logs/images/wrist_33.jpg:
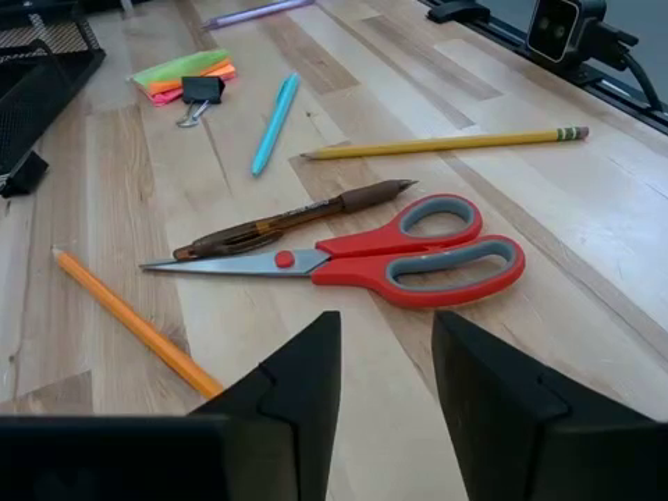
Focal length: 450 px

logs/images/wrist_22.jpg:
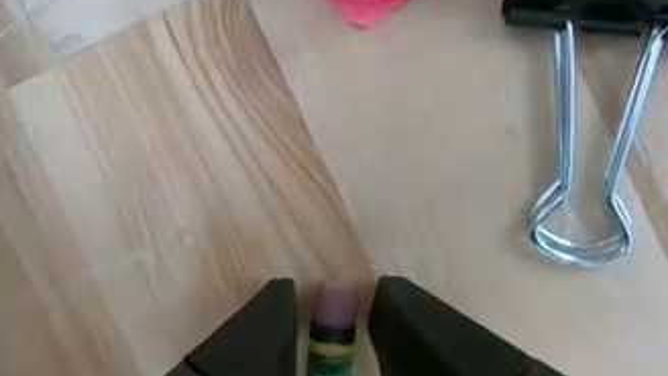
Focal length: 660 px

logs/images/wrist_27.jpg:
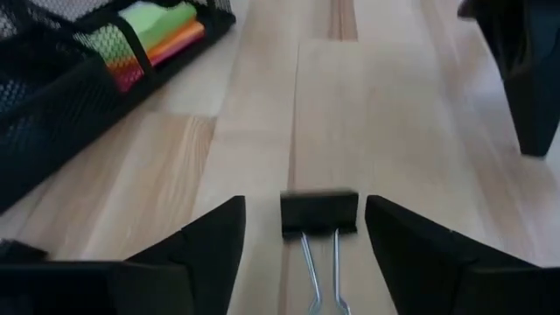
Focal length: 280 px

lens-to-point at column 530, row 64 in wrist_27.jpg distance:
10.9 centimeters
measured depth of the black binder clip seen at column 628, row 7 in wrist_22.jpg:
8.9 centimeters
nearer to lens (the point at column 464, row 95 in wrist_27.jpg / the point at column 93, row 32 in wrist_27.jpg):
The point at column 93, row 32 in wrist_27.jpg
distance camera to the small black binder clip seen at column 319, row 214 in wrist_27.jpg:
12.6 centimeters
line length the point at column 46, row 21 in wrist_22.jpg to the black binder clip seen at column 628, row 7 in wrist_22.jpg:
7.7 centimeters
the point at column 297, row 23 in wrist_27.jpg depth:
22.5 centimeters
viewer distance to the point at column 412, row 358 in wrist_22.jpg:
8.3 centimeters
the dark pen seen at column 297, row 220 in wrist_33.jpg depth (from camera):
26.0 centimeters
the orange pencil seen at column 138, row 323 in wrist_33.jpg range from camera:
21.8 centimeters
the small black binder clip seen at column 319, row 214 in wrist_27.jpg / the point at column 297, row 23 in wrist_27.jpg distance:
16.6 centimeters
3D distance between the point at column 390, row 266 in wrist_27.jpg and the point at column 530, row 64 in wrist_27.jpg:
9.7 centimeters
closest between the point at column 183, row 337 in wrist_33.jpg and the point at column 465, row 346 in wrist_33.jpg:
The point at column 465, row 346 in wrist_33.jpg
